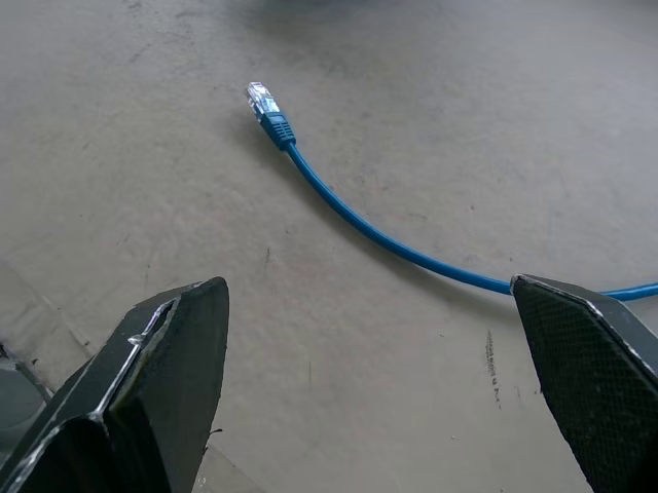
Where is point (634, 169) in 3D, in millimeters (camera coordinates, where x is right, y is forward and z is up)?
(154, 200, 38)

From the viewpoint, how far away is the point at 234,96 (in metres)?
0.227

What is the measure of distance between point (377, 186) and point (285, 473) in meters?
0.127

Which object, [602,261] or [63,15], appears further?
[63,15]

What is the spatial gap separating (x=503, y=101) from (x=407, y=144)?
6.4 cm

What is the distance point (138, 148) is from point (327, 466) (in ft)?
0.577

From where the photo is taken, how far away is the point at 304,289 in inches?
6.64

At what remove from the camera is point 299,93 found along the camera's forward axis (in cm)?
22.7

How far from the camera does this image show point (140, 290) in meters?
0.170

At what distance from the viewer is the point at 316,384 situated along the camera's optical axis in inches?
5.89

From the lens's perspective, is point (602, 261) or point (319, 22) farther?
point (319, 22)

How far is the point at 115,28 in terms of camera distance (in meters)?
0.259

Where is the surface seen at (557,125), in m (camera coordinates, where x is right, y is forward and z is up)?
(0.124, 0.215, 0.064)

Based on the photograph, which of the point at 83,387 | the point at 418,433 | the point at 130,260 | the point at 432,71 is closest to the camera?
the point at 83,387

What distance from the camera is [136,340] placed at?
2.60 inches

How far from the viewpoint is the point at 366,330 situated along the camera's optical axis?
160mm

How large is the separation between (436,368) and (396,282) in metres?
0.037
